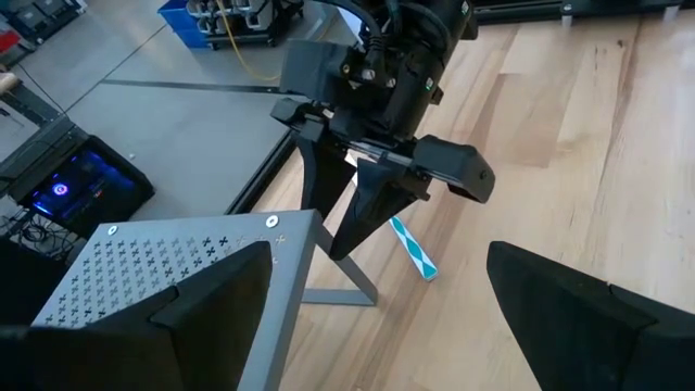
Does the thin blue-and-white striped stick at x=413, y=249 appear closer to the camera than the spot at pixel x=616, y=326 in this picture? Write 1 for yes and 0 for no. 0
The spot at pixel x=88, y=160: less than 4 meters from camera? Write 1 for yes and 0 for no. 1
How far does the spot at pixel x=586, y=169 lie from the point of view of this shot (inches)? 13.5 inches from the camera.
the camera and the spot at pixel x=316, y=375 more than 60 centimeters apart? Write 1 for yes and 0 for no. 0
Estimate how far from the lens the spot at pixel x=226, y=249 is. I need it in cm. Somewhere near 24.4 centimeters.
